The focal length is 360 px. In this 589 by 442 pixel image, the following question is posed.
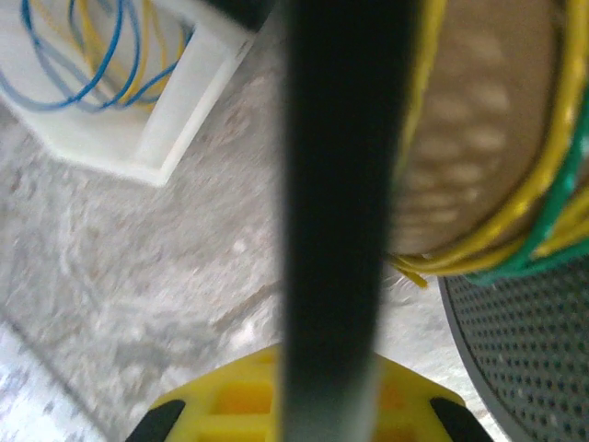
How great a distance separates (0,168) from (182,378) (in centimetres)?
29.1

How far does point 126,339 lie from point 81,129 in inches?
9.52

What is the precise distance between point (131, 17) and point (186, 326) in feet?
0.828

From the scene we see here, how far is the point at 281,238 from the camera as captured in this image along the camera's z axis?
0.262m

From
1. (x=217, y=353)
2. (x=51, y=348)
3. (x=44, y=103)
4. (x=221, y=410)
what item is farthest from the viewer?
(x=51, y=348)

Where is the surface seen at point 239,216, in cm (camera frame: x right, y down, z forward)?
(-4.4, -0.4, 27.0)

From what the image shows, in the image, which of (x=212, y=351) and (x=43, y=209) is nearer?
(x=212, y=351)

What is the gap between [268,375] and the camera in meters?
0.071

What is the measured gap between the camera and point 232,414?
2.34 inches

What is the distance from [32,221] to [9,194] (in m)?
0.039

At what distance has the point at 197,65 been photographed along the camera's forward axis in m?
0.199

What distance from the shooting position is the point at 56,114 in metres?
0.222

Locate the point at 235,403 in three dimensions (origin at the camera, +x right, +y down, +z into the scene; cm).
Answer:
(-1.3, 3.6, 7.0)

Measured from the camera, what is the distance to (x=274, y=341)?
0.966 feet

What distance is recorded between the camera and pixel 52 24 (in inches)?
10.30

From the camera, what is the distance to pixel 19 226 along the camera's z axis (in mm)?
395

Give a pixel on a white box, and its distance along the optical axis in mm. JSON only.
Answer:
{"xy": [176, 121], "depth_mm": 221}

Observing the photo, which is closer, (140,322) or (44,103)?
(44,103)
